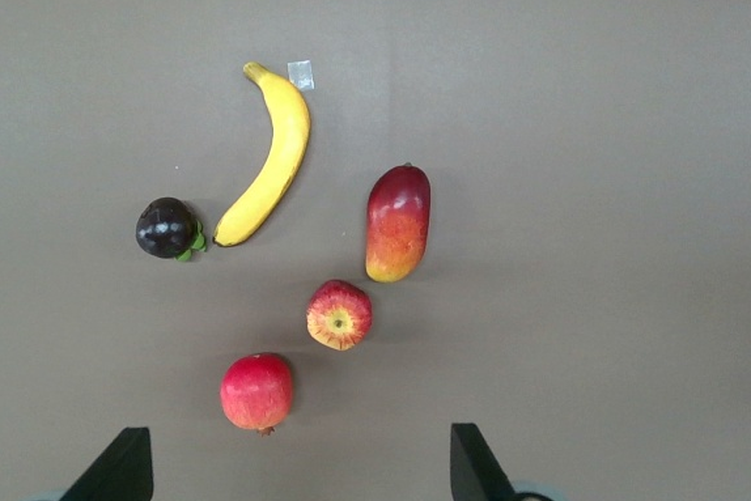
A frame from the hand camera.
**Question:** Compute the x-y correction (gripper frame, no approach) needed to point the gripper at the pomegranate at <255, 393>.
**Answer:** Left 7 centimetres; down 12 centimetres.

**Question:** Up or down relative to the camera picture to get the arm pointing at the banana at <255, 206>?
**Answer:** Up.

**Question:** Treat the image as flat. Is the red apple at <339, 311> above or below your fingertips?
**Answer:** Above.

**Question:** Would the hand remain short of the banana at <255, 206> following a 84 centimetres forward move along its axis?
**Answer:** No.

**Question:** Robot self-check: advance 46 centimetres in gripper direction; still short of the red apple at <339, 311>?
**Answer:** No.

